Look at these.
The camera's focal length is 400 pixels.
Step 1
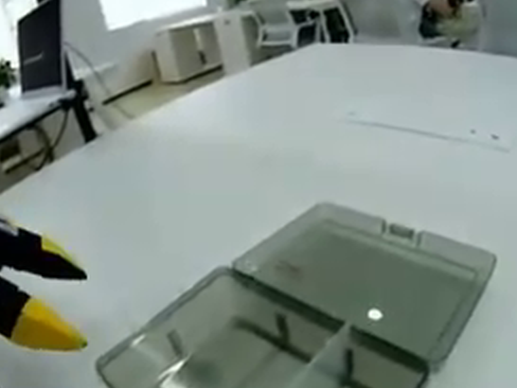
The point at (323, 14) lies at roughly 336 centimetres from the camera.
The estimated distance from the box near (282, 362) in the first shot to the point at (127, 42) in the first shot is 512 centimetres.
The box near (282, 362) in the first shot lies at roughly 25 centimetres from the camera.
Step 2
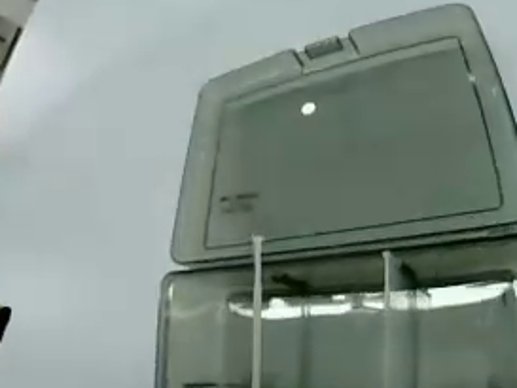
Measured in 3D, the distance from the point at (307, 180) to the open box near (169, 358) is 11 centimetres.
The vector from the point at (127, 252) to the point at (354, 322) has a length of 18 centimetres.
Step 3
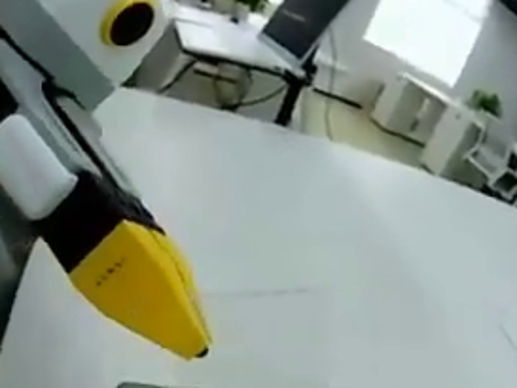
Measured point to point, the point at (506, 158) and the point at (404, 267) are 318 centimetres apart.
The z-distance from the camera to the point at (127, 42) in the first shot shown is 464 centimetres.
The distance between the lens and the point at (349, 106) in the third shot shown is 497 centimetres.
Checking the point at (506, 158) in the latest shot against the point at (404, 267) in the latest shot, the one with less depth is the point at (404, 267) in the latest shot.
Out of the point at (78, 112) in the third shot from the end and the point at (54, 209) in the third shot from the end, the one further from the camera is the point at (78, 112) in the third shot from the end.
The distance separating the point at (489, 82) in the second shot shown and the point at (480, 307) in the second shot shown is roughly 10 centimetres.
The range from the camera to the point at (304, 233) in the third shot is 49 centimetres.
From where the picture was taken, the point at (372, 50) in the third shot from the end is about 108 centimetres away.
